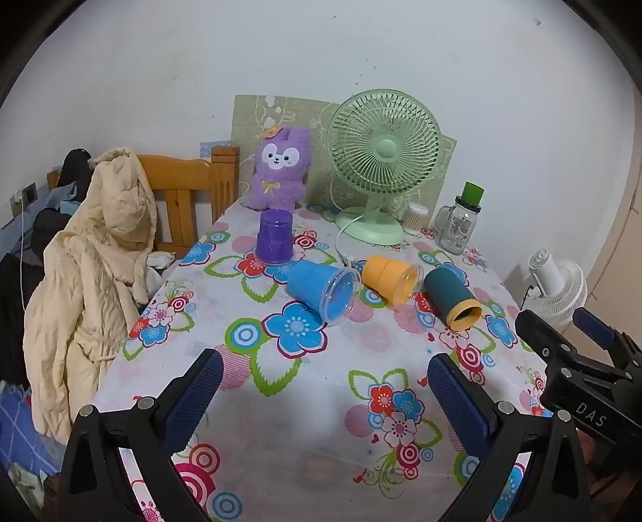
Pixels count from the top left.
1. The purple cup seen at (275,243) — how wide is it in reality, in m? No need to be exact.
0.06 meters
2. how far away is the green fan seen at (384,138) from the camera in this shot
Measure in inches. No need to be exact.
14 inches
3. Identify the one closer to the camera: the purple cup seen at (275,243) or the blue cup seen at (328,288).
The blue cup
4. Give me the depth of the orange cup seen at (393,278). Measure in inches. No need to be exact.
14 inches
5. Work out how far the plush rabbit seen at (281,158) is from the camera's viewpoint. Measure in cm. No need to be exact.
51 centimeters
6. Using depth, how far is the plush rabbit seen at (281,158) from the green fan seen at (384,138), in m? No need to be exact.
0.25 meters
